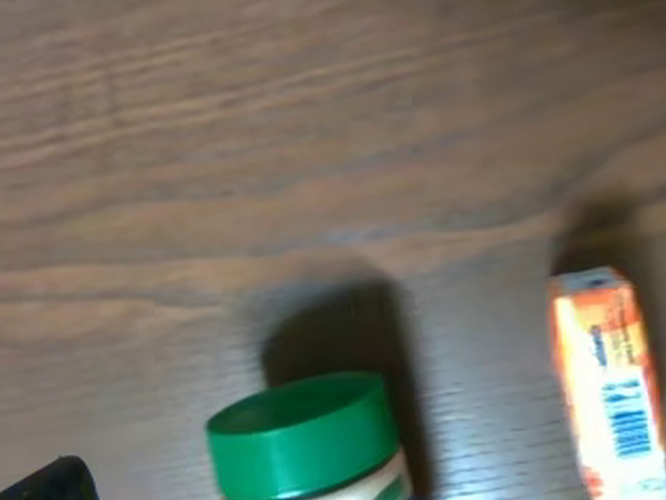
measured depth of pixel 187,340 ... 28.4 cm
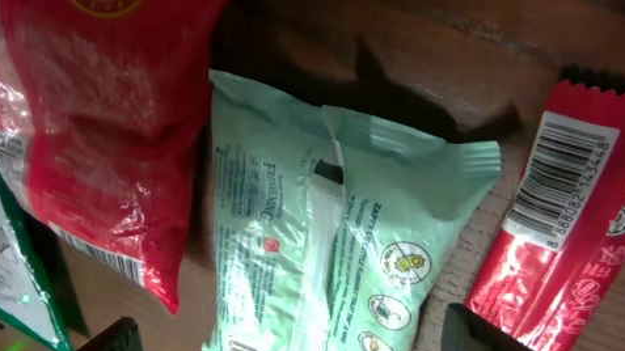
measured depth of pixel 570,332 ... 12.0 cm
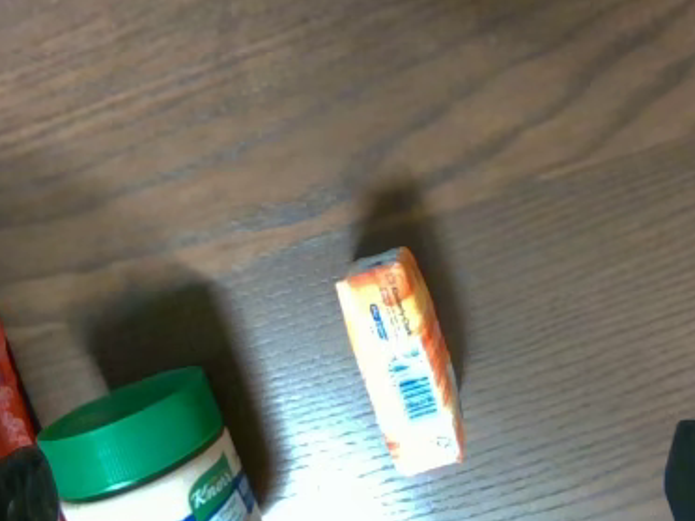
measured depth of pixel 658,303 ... 25.1 cm
